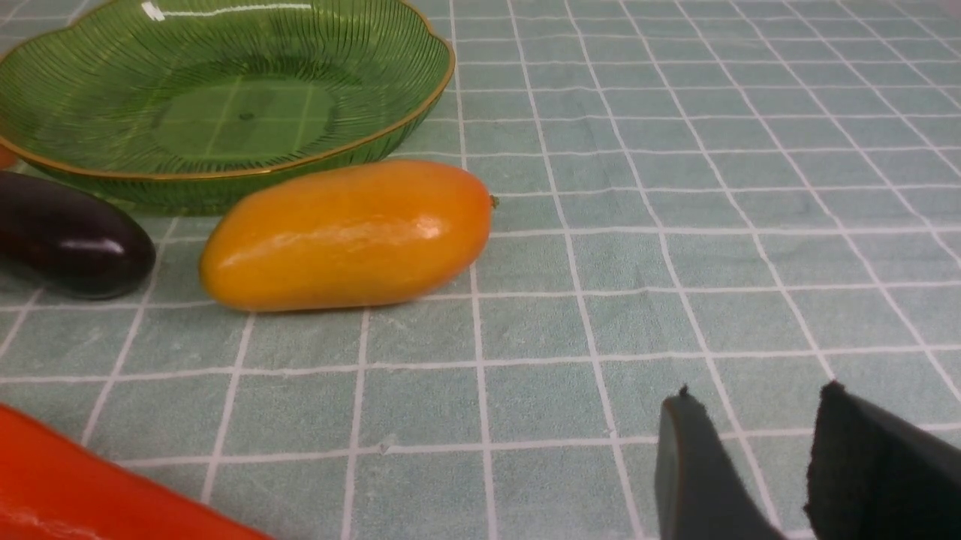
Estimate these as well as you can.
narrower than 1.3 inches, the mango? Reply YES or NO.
NO

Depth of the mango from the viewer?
10.2 inches

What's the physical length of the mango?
4.4 inches

